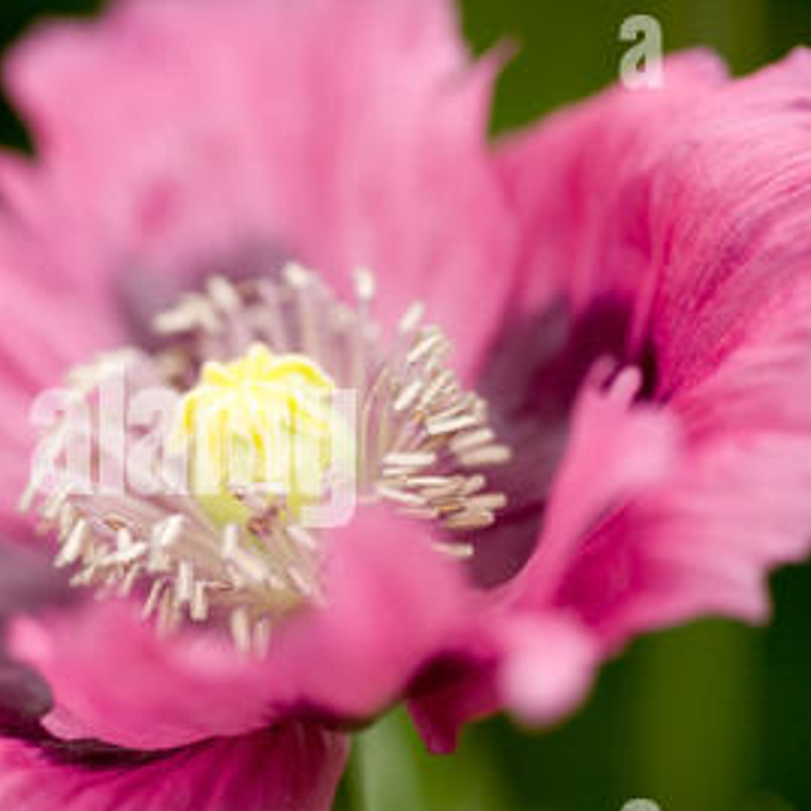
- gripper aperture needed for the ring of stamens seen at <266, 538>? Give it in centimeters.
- roughly 3.2 cm
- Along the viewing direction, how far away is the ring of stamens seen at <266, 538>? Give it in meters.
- roughly 0.205 m
